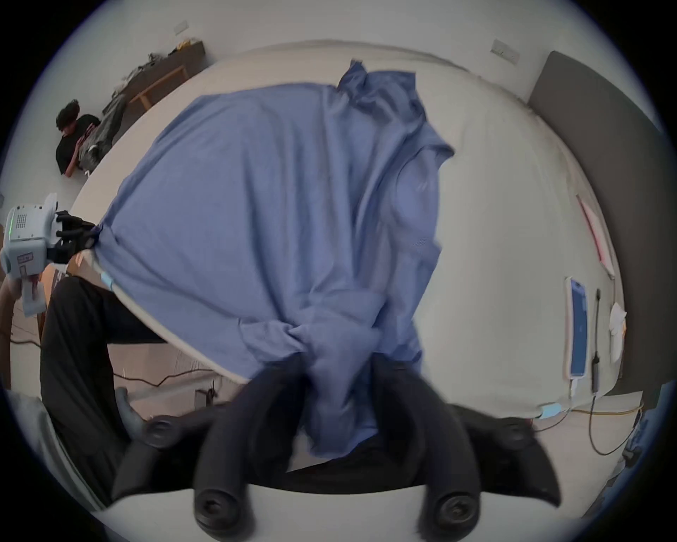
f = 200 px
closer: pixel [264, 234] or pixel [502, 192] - pixel [264, 234]
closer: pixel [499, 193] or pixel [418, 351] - pixel [418, 351]
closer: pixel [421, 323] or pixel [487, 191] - pixel [421, 323]
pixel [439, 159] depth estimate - 22.0 cm
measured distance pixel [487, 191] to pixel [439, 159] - 8.0 cm
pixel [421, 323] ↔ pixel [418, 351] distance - 2.6 cm
